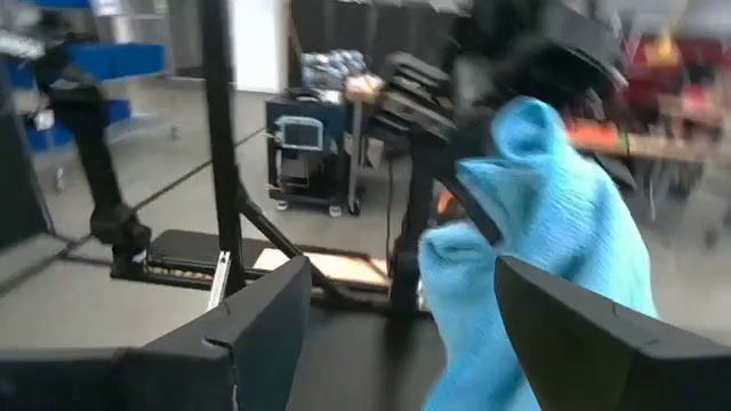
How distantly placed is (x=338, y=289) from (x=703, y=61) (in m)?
3.869

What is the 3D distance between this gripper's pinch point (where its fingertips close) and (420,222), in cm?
57.1

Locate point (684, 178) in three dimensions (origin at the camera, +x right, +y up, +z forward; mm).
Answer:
(3079, 288, 3550)

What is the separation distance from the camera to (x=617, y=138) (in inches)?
121.34

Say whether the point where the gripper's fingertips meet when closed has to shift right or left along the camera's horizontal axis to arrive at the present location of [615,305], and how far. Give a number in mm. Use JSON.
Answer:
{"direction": "right", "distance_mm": 39}

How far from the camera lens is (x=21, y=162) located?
2352 mm

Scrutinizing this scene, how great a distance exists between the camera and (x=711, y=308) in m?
2.319

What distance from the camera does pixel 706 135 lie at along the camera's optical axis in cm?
315.3

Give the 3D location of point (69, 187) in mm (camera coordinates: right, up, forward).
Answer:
(-2516, 173, 3087)

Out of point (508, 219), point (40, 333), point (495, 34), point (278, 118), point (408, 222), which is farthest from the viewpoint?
point (278, 118)

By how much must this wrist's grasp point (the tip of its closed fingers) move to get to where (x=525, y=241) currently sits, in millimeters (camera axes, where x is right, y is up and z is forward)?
(69, 2, 76)

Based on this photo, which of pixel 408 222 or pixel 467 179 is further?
pixel 408 222

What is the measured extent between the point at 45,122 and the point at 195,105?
7.623ft

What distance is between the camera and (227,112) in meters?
0.632

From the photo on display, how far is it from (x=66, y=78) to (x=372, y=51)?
12.089ft

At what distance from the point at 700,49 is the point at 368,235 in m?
3.124

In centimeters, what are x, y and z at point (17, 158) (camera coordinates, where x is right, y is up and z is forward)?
(-222.0, 31.9, 232.6)

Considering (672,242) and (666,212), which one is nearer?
(672,242)

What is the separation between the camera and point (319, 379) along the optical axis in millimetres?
618

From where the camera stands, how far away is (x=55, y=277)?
6.752 feet

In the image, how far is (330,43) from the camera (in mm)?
3979

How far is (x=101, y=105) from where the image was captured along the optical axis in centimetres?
65.0

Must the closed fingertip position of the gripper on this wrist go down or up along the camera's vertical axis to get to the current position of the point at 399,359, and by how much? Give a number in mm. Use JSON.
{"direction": "down", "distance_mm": 256}

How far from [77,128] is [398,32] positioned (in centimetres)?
375.9

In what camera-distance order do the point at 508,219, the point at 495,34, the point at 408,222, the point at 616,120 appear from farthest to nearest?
the point at 616,120 → the point at 408,222 → the point at 495,34 → the point at 508,219

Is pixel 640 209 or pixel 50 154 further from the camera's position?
pixel 640 209

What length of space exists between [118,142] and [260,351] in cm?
495.4
